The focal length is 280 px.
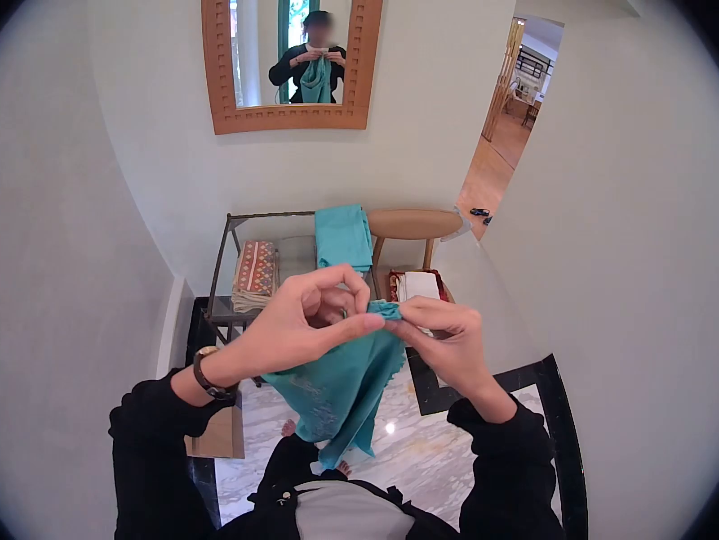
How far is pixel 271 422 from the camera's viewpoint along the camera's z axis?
1.305 m

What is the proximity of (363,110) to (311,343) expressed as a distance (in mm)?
891

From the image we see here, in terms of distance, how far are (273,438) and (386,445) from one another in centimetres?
62.2

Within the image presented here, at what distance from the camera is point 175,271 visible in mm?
1406

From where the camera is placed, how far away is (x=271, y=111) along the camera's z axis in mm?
803

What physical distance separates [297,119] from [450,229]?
32.21 inches

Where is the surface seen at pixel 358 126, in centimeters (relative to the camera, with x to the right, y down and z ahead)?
(0.2, -50.8, 88.5)

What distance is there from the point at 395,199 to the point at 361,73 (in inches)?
20.97

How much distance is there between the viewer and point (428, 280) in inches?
49.30

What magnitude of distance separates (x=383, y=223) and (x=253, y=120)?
658 millimetres

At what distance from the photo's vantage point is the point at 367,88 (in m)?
0.784

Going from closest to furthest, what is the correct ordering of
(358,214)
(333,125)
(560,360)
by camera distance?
1. (333,125)
2. (358,214)
3. (560,360)

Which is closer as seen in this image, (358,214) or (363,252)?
(363,252)

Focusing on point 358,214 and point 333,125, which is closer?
point 333,125

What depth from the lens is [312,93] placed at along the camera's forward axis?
1.446 metres

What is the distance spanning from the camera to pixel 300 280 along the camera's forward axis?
0.701 feet

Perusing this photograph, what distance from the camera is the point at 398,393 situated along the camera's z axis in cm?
149.5

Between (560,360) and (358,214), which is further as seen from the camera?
(560,360)

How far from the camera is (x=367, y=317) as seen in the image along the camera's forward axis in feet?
0.684

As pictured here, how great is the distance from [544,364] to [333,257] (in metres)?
1.886

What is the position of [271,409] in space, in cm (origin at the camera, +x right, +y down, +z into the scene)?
(-49.3, 79.4, 137.3)

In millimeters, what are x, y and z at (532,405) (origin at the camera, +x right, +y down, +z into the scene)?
(1212, 921, 1477)

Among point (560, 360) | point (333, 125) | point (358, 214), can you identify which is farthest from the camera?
point (560, 360)
